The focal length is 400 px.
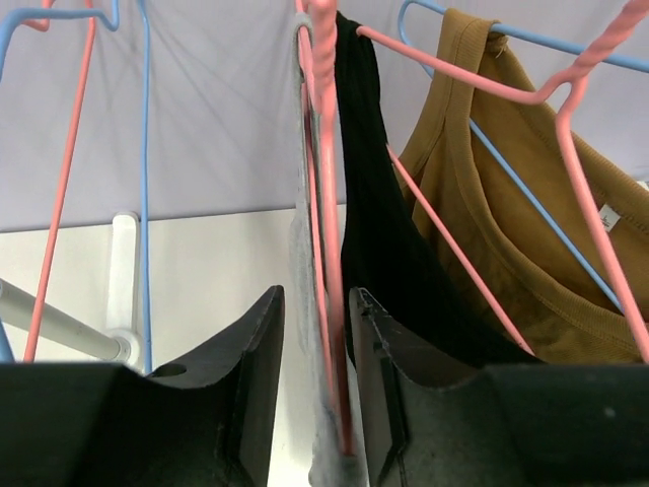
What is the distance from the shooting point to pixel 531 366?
35 mm

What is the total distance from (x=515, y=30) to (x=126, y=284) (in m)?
0.483

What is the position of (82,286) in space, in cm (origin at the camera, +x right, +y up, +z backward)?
(-31.4, -5.1, -50.6)

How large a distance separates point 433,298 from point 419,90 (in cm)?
23.8

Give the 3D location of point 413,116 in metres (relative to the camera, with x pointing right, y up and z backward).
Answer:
(0.095, 0.142, -0.429)

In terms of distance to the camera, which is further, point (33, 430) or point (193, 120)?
point (193, 120)

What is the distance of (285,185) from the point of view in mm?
523

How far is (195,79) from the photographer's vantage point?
344 mm

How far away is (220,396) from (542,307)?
290 mm

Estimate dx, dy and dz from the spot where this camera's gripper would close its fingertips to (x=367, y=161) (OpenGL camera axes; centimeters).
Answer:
(2.9, 7.5, -10.7)

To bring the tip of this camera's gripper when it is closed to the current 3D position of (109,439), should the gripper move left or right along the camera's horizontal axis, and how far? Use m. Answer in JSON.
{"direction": "left", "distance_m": 0.016}

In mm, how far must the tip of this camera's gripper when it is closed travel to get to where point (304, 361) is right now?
363

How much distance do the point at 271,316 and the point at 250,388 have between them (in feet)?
0.119

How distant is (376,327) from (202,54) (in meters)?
0.305

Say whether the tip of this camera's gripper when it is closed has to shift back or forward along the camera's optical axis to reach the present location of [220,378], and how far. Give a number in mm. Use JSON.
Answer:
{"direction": "back", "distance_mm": 84}

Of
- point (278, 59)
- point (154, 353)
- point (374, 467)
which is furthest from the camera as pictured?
point (154, 353)

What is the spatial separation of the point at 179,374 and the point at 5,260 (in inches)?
23.24

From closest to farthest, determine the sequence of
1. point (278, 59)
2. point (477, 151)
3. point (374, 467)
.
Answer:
point (374, 467) < point (477, 151) < point (278, 59)

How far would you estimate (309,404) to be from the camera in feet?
1.540

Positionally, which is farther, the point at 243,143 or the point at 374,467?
the point at 243,143

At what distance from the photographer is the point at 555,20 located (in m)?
0.343

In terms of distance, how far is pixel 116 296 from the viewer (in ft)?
1.602

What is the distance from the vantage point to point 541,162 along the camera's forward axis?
0.830 ft

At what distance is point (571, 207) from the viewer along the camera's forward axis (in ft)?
0.802

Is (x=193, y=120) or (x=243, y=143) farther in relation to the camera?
(x=243, y=143)

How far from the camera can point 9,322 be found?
272 mm

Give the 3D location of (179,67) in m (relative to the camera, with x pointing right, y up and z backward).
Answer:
(-0.123, 0.151, -0.330)
